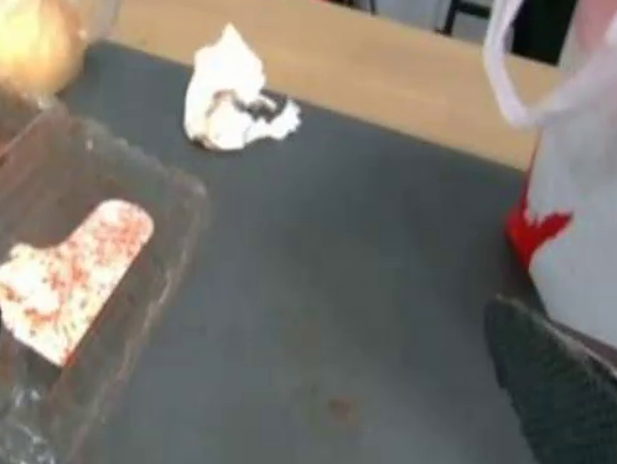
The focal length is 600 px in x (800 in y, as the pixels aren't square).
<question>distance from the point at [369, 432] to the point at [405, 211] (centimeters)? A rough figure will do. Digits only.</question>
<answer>18</answer>
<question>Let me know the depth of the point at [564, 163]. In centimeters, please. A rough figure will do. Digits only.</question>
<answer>32</answer>
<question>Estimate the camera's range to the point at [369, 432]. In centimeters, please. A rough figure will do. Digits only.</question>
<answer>31</answer>
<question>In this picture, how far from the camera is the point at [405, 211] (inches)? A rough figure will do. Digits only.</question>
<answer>18</answer>
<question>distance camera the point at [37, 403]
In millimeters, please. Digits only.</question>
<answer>270</answer>
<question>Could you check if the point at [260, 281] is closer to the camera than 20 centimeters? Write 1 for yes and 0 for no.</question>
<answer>0</answer>
